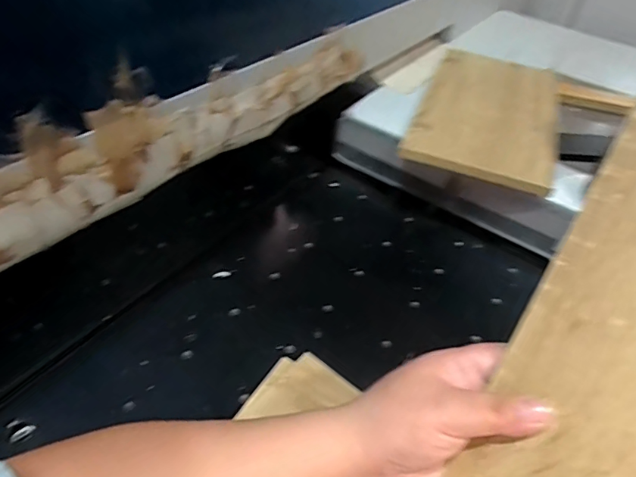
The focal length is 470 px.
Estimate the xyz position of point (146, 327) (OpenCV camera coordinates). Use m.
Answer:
(-0.196, 0.102, 0.542)

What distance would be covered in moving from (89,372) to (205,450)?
0.287 metres

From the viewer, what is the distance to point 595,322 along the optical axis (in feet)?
0.784

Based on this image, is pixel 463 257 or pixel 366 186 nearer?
pixel 463 257

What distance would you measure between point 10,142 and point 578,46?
3.386ft

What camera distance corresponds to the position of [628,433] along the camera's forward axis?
220 millimetres

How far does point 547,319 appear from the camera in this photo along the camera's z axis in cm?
25.4

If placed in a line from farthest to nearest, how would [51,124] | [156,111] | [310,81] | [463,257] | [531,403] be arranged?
[463,257] > [310,81] > [156,111] > [51,124] > [531,403]

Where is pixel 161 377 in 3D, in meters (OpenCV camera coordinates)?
(-0.165, 0.146, 0.499)

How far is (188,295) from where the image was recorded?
0.584 metres

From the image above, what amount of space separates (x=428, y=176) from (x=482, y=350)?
1.484ft

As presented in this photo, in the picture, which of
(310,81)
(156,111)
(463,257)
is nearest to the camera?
(156,111)

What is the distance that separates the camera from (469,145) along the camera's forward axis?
0.625m

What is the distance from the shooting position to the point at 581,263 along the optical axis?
249mm

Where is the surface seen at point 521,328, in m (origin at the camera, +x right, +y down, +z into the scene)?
(0.113, 0.050, 0.262)

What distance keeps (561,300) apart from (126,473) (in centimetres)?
25.6

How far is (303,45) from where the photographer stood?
0.570 metres

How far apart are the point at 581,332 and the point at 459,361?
0.066 meters

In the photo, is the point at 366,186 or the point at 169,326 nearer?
the point at 169,326

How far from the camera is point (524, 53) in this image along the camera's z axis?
97.6 centimetres

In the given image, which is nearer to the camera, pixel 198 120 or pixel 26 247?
pixel 26 247

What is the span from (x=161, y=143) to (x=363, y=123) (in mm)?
369

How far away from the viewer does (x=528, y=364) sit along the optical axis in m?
0.255
